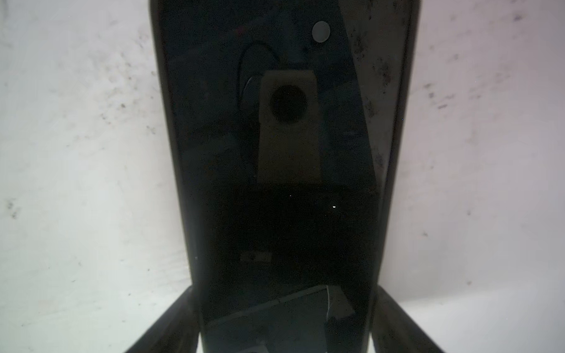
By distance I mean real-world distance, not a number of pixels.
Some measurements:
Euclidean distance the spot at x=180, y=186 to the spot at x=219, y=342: 65 millimeters
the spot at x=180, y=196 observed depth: 82 millimeters
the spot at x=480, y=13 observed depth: 65 millimeters
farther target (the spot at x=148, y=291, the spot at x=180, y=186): the spot at x=148, y=291
